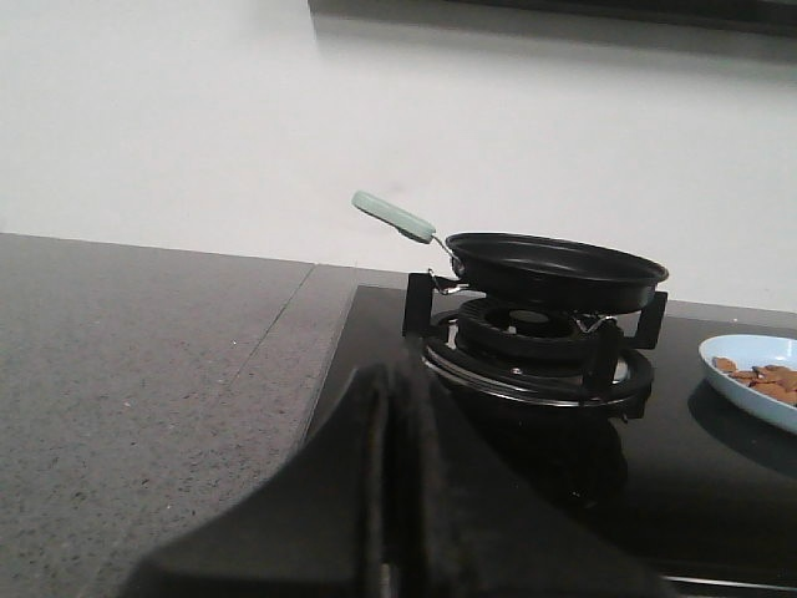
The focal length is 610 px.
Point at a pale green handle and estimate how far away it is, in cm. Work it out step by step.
Location: (414, 227)
Endpoints: (354, 196), (433, 237)
Span in the image = √((433 - 354)² + (237 - 196)²) = 89 px
True span ≈ 6.0 cm
Depth = focal length × true span / span in the image = 610 × 6.0 / 89 = 41.1 cm
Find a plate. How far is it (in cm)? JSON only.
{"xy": [749, 349], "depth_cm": 53.0}
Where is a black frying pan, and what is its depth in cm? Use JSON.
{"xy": [543, 273], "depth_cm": 39.1}
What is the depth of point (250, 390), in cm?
39.8
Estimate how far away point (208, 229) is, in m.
0.750
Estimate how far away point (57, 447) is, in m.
0.315
